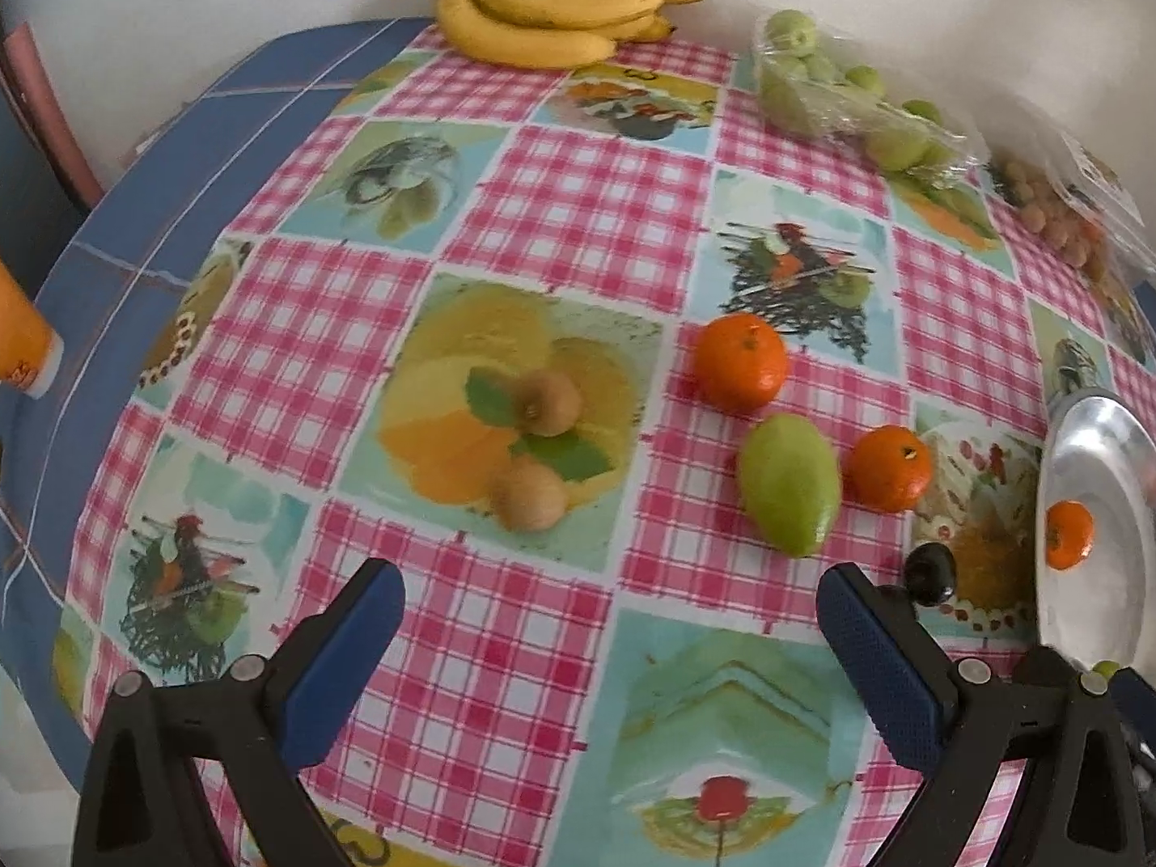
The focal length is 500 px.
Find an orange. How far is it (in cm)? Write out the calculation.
Location: (739, 363)
Opposite edges: (724, 316), (756, 409)
Apparent size = √((756 - 724)² + (409 - 316)²) = 98 px
True size ≈ 3.8 cm
Depth = focal length · true size / apparent size = 500 · 3.8 / 98 = 19.4 cm
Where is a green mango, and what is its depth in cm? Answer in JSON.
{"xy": [789, 476], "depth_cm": 16.1}
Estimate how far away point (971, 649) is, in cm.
16.4
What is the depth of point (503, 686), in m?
0.155
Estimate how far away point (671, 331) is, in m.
0.219
